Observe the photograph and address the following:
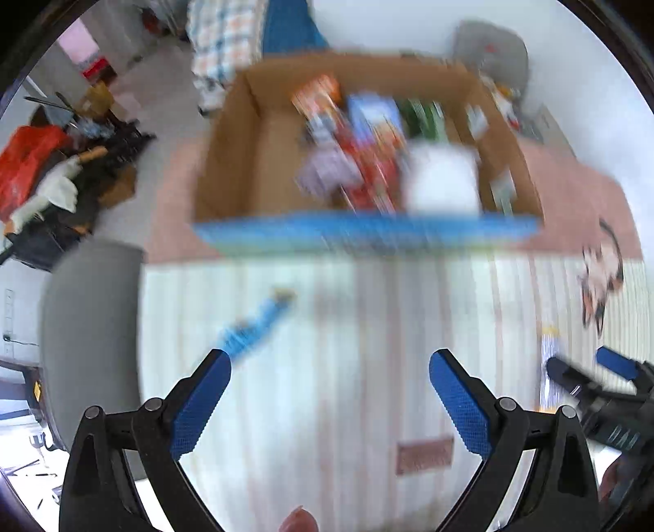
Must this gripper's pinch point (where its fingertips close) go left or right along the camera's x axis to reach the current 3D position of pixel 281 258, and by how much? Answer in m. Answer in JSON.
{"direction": "left", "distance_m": 0.050}

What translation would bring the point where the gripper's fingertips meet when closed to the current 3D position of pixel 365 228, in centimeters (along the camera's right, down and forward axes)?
(2.8, -7.2, 5.6)

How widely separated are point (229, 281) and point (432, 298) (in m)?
0.229

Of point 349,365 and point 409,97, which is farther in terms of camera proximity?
point 409,97

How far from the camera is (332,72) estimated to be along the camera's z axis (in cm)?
25.0

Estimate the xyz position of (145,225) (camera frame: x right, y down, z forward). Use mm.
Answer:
(-1019, -296, 1104)

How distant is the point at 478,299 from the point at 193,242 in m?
0.357

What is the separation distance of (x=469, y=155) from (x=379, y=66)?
16.4 cm

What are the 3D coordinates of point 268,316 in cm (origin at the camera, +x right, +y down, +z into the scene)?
(-6.4, 4.1, 26.0)

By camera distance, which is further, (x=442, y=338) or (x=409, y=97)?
(x=409, y=97)

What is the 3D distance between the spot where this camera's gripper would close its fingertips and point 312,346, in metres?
0.129

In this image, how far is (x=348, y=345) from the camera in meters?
0.253

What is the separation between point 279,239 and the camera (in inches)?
7.91

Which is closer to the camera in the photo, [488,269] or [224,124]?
[224,124]

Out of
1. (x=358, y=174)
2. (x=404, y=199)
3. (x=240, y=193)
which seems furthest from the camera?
(x=240, y=193)

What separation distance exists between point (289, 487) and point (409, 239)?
304mm

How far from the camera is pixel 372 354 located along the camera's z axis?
250mm

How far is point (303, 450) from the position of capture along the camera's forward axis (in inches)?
9.03

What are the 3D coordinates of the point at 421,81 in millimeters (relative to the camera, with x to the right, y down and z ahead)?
(128, -273, 251)

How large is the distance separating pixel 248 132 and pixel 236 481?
45.3cm

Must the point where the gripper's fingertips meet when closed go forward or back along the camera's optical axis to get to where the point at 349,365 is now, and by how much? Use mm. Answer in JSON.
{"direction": "forward", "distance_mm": 118}

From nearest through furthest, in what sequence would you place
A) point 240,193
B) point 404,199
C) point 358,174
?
point 358,174 < point 404,199 < point 240,193

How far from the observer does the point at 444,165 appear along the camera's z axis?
0.230 meters

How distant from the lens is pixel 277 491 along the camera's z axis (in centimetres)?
21.6

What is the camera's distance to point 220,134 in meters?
0.219

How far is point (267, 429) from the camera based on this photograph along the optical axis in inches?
9.27

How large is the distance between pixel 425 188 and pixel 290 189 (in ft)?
0.513
